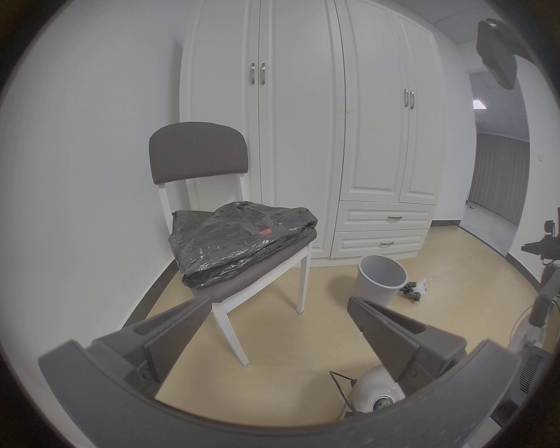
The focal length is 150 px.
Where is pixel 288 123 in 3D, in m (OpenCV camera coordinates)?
(0.041, -0.450, 0.599)

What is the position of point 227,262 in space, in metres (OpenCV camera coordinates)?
(-0.097, 0.071, 0.265)

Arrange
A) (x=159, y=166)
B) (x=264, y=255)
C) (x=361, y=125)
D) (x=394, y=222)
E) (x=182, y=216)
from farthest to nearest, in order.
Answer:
(x=394, y=222) > (x=361, y=125) > (x=182, y=216) > (x=159, y=166) > (x=264, y=255)

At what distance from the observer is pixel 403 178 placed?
2.281 feet

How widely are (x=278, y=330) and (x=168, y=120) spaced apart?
1269mm

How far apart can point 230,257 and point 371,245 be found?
91.5 cm

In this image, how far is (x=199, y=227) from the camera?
418mm

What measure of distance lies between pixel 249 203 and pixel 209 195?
239mm

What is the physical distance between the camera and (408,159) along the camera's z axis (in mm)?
648

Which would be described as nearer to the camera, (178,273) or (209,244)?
(209,244)

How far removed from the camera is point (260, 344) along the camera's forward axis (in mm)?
507

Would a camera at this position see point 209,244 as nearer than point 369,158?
Yes

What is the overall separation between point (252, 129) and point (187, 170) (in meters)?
0.345

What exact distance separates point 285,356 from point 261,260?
0.458 m

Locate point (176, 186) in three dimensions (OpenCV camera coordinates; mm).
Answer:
(-606, -220, 770)

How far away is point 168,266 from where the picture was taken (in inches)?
31.84

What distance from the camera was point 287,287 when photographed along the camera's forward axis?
0.803 meters

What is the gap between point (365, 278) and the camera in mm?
533

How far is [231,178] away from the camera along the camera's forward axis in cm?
69.4

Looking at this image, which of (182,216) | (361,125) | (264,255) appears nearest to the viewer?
(264,255)

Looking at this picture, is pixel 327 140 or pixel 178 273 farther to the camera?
pixel 178 273

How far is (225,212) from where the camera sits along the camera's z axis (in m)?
0.578

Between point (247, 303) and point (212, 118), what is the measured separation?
913 mm
